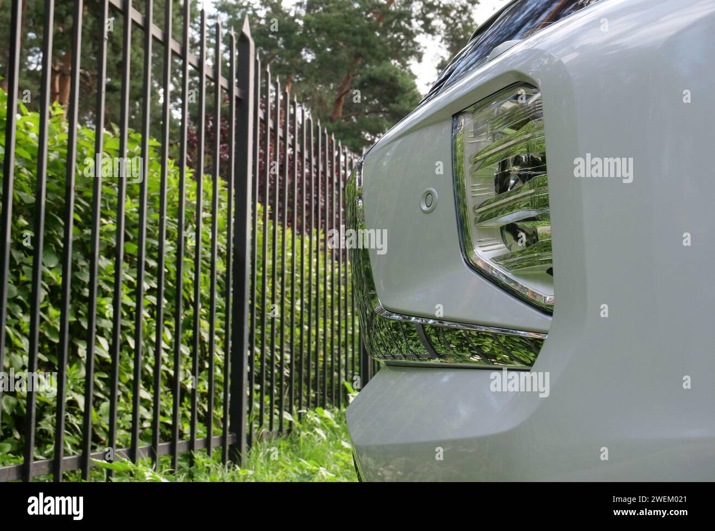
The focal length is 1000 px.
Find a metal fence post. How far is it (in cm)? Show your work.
Pixel: (243, 242)
Edges: (236, 459), (247, 16)
Span in the image = √((247 - 236)² + (459 - 16)²) = 443 px
True span ≈ 147.5 cm
Depth = focal length · true span / span in the image = 1000 · 147.5 / 443 = 333.0 cm
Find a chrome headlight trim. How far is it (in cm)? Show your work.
Pixel: (466, 223)
Edges: (462, 112), (507, 290)
Span in the image = √((507 - 462)² + (290 - 112)²) = 184 px
True span ≈ 33.1 cm
Depth = focal length · true span / span in the image = 1000 · 33.1 / 184 = 179.9 cm
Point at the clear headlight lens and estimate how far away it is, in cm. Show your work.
Pixel: (505, 192)
Edges: (495, 95), (518, 294)
Span in the image = √((518 - 495)² + (294 - 95)²) = 200 px
True span ≈ 35.7 cm
Depth = focal length · true span / span in the image = 1000 · 35.7 / 200 = 178.5 cm
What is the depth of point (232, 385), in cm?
330.6
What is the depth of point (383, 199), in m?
1.935
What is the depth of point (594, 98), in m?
1.699
